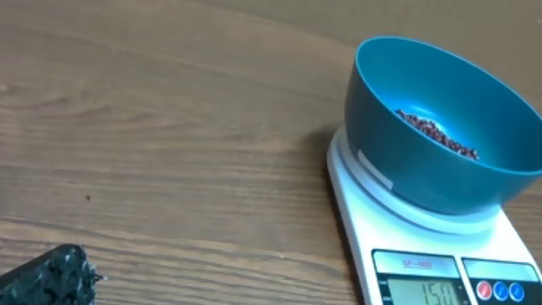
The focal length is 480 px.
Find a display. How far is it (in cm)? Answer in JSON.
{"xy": [416, 293], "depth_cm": 30.2}
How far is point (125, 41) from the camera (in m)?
0.445
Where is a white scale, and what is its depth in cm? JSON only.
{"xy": [451, 280], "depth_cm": 32.2}
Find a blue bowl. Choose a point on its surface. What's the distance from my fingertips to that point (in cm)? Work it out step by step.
Where the fingertips would meet: pixel (322, 274), depth ≈ 9.5 cm
Blue bowl: pixel (411, 78), depth ≈ 43.6 cm
Forward = object depth - fingertip depth = 43.6 - 9.5 = 34.1 cm
Right of the fingertips ≈ 7.8 cm
Down from the fingertips ≈ -5.7 cm
Distance = √(forward² + right² + down²) = √(34.1² + 7.8² + (-5.7)²) = 35.4 cm
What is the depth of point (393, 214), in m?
0.349
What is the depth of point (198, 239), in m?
0.297
